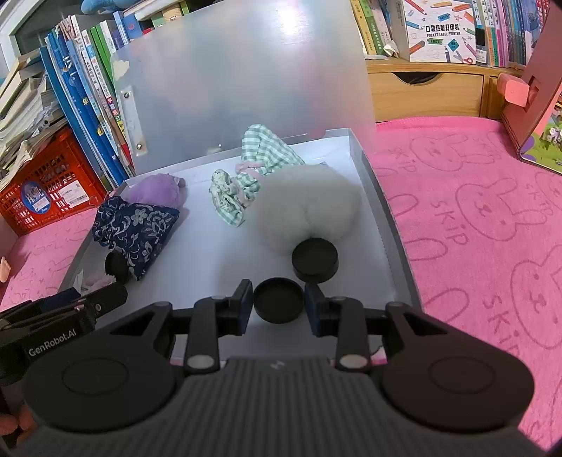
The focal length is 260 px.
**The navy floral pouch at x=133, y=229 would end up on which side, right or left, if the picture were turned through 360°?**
left

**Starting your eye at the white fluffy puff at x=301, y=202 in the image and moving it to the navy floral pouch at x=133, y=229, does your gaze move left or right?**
left

